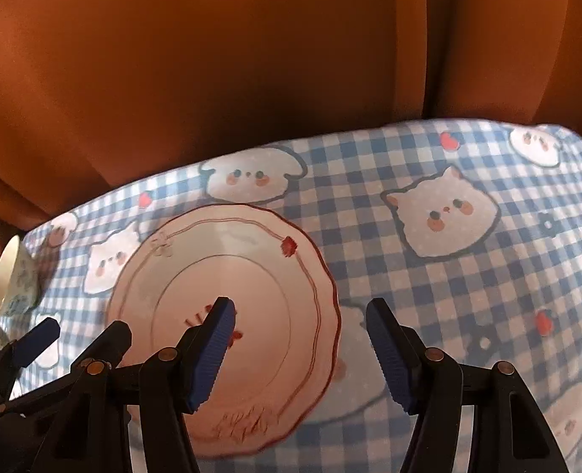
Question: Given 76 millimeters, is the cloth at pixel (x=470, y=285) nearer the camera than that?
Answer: Nope.

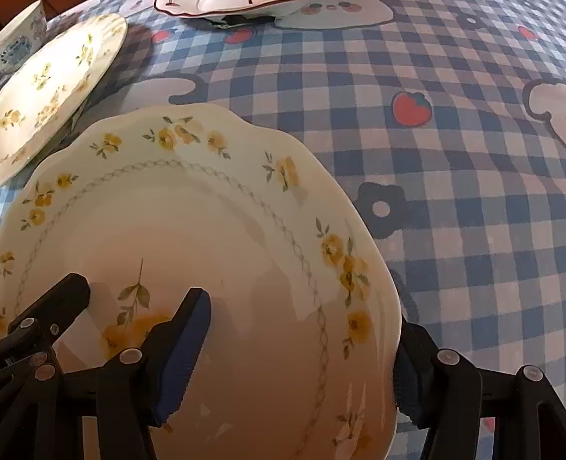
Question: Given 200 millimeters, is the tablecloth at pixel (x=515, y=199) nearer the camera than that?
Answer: Yep.

